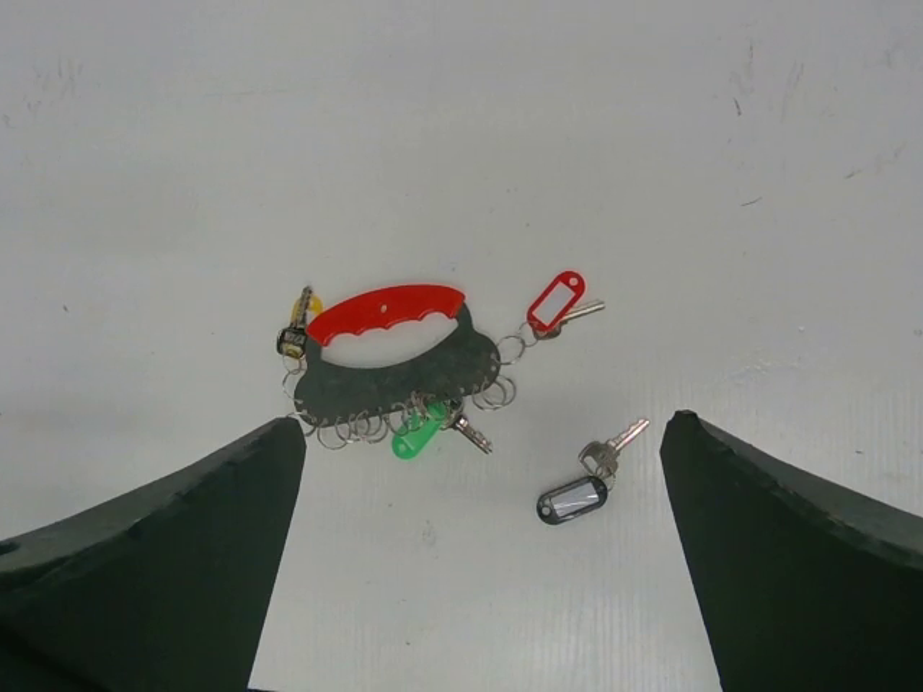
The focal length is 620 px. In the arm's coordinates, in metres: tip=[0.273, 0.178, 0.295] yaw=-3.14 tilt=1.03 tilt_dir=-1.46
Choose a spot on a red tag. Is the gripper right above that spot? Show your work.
Red tag: at (554, 303)
Spot straight below the gripper: (558, 434)
Error right in the picture ≈ -0.002 m
Error up in the picture ≈ 0.090 m
Picture right, in the arm's axes = (cos(yaw), sin(yaw)) = (cos(-3.14), sin(-3.14)) = (-1.000, -0.002)
Picture up, in the arm's axes = (-sin(yaw), cos(yaw)) = (0.002, -1.000)
Move = error right × picture right + error up × picture up = -0.002 × (-1.000, -0.002) + 0.090 × (0.002, -1.000) = (0.002, -0.090) m
New position = tip + move = (0.273, 0.178) + (0.002, -0.090) = (0.275, 0.088) m
Distance to move = √(0.002² + (-0.090)²) = 0.090 m
Lined up (within 0.02 m)? 0.090 ≥ 0.02, so no
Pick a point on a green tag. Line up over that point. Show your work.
Green tag: at (410, 443)
Spot straight below the gripper: (558, 434)
Error right in the picture ≈ -0.103 m
Error up in the picture ≈ -0.006 m
Picture right, in the arm's axes = (cos(yaw), sin(yaw)) = (cos(-3.14), sin(-3.14)) = (-1.000, -0.002)
Picture up, in the arm's axes = (-sin(yaw), cos(yaw)) = (0.002, -1.000)
Move = error right × picture right + error up × picture up = -0.103 × (-1.000, -0.002) + (-0.006) × (0.002, -1.000) = (0.103, 0.006) m
New position = tip + move = (0.273, 0.178) + (0.103, 0.006) = (0.376, 0.184) m
Distance to move = √(0.103² + 0.006²) = 0.103 m
Lined up already (within 0.02 m)? 0.103 ≥ 0.02, so no
